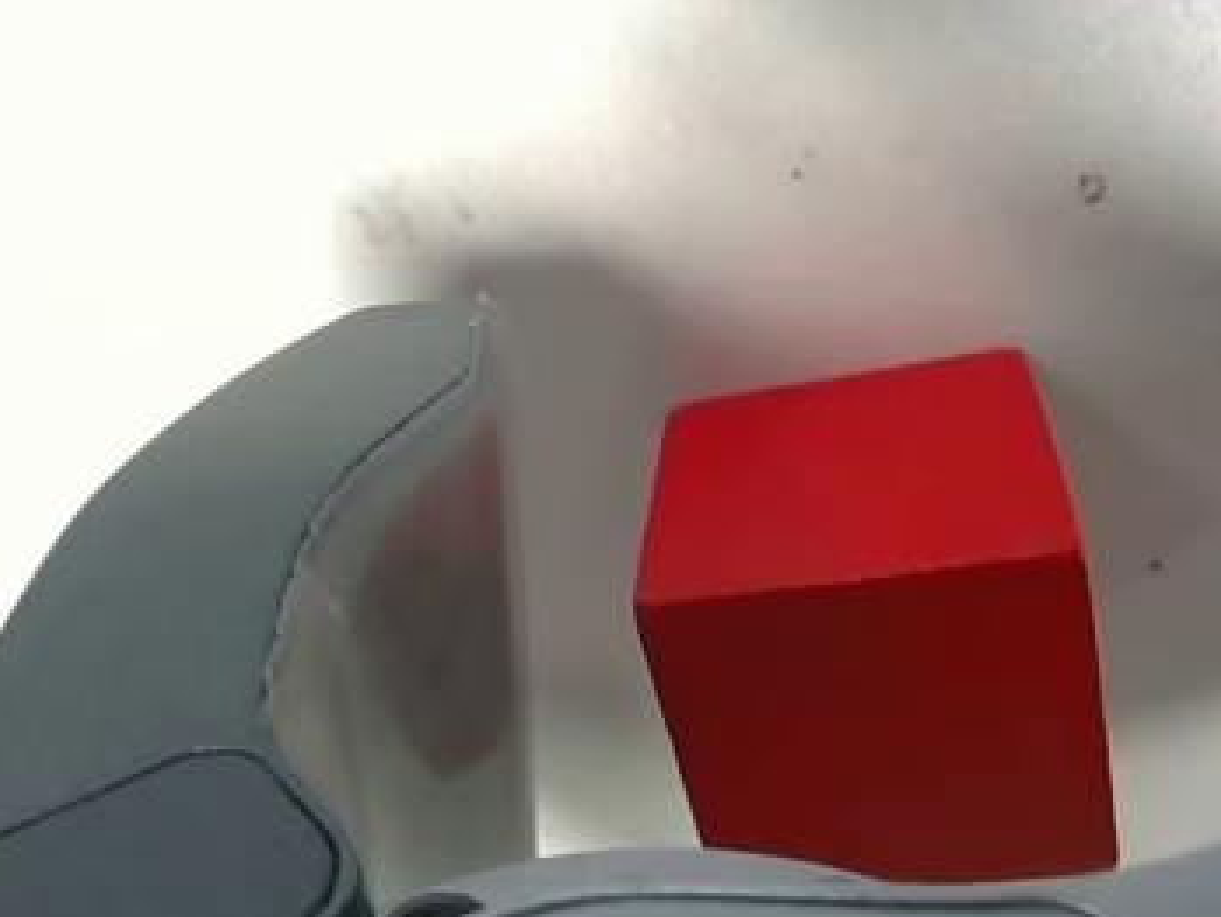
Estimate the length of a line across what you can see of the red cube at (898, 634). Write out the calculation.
True size: about 3.9 cm
Edge pixels: (657, 675), (1088, 603)
Size in the image = sqrt((1088 - 657)^2 + (675 - 603)^2) = 437 px
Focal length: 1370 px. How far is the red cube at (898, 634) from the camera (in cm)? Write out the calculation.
Depth = focal length * true size / size in the image = 1370 * 3.9 / 437 = 12.2 cm
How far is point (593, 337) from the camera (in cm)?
15.7
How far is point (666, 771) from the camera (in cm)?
18.8
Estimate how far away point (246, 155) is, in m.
0.154
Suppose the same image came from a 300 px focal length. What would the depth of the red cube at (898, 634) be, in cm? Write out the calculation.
Depth = focal length * true size / size in the image = 300 * 3.9 / 437 = 2.7 cm
